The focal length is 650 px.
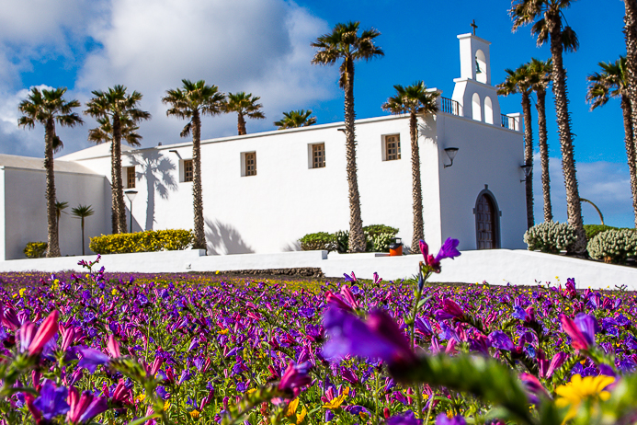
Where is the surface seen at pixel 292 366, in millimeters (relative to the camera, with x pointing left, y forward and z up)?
(54, 1373, -321)

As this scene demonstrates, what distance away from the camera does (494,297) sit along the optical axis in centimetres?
594

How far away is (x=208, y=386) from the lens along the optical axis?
112 inches

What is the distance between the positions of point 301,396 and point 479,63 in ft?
82.0

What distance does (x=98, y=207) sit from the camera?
29.7 meters

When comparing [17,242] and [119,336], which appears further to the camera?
[17,242]

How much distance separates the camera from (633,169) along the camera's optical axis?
82.4 ft

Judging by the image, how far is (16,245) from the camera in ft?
88.2

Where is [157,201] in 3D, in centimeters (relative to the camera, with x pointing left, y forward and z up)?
(694, 2811, 50)

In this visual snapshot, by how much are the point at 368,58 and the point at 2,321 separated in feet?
72.4

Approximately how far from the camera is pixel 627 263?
58.4ft

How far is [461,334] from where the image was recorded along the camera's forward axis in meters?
1.89

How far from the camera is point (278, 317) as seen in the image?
4.03 meters

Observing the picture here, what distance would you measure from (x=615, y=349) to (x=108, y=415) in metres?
2.03

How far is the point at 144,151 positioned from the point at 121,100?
7.80ft

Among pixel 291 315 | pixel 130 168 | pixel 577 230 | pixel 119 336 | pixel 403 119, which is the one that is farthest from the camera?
pixel 130 168

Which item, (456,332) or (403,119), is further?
(403,119)

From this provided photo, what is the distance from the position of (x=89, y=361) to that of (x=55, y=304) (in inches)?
109

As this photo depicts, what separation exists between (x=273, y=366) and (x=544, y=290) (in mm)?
5567

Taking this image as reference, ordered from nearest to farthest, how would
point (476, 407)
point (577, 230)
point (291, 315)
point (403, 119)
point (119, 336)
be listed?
point (476, 407)
point (119, 336)
point (291, 315)
point (577, 230)
point (403, 119)

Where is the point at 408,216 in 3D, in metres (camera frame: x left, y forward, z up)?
(-3.18, 23.05, -0.14)

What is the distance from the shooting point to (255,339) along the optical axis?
295 centimetres

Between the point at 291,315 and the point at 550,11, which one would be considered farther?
the point at 550,11
